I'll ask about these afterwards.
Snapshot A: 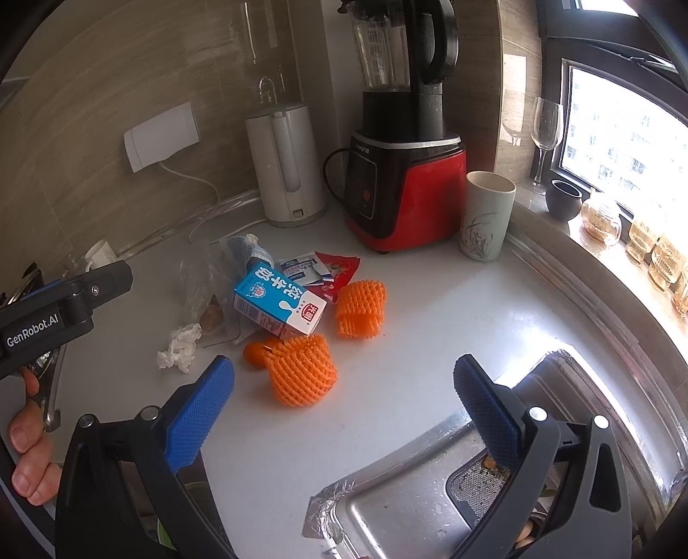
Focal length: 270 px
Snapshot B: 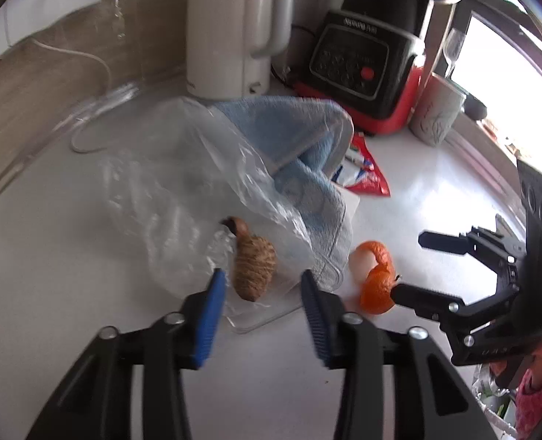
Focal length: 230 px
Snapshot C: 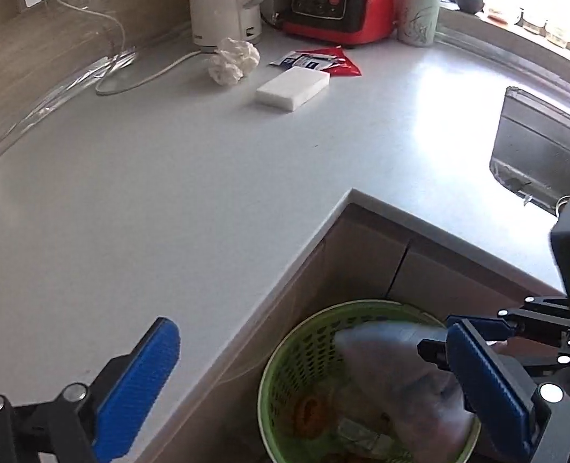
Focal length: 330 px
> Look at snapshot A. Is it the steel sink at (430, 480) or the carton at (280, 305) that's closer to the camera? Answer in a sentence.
Of the carton at (280, 305) and the steel sink at (430, 480), the one nearer the lens is the steel sink.
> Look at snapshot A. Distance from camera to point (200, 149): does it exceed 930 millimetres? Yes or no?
No
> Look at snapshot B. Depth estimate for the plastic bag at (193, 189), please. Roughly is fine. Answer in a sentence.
The range from the camera to the plastic bag at (193, 189) is 151 millimetres.
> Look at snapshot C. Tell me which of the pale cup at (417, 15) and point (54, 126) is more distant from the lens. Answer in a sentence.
Seen from the camera, of the pale cup at (417, 15) and point (54, 126) the further one is the pale cup at (417, 15).
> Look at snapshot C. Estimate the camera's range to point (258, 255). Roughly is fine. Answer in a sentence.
Seen from the camera, point (258, 255) lies at a depth of 272 millimetres.
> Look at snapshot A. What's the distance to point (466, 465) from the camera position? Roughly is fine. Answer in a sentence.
The distance between the lens and point (466, 465) is 208 millimetres.
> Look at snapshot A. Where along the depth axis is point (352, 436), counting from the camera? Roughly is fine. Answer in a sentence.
The depth of point (352, 436) is 250 millimetres.
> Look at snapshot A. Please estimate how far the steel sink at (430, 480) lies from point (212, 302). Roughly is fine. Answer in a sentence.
Taking depth into account, the steel sink at (430, 480) and point (212, 302) are 371 millimetres apart.
